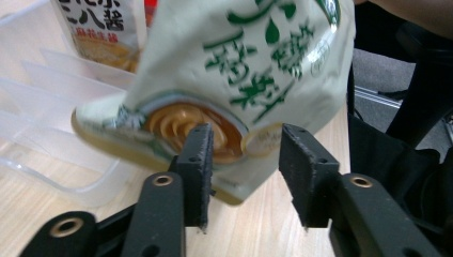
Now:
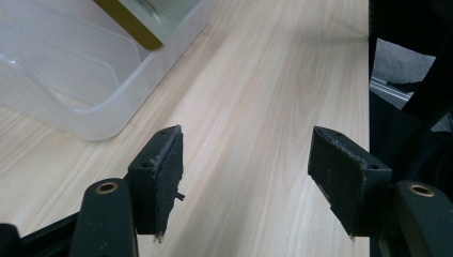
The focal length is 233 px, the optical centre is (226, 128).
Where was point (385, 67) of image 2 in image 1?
[374, 77]
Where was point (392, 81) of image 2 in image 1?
[383, 91]
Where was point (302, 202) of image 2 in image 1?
[291, 247]
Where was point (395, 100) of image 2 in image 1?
[388, 108]
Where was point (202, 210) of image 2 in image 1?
out of view
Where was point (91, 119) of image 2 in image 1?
[89, 193]
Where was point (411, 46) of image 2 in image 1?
[396, 56]
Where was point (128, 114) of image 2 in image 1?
[124, 177]
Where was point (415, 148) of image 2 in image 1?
[399, 173]
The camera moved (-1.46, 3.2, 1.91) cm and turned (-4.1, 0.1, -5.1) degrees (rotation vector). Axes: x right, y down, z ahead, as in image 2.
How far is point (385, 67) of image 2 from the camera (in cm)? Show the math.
Match in image 1: (374, 77)
Lens distortion: small
With the camera's turn undone = (374, 77) rotated by (4.1, -0.1, 5.1) degrees = (381, 73)
Shift in y = 73 - 67 = 6 px, too small to triangulate
Depth by eye: about 139.2 cm
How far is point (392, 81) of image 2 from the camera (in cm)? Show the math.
Match in image 1: (383, 91)
Lens distortion: small
With the camera's turn undone = (383, 91) rotated by (4.1, -0.1, 5.1) degrees = (388, 88)
Shift in y = 88 - 81 = 7 px, too small to triangulate
Depth by eye: about 133.0 cm
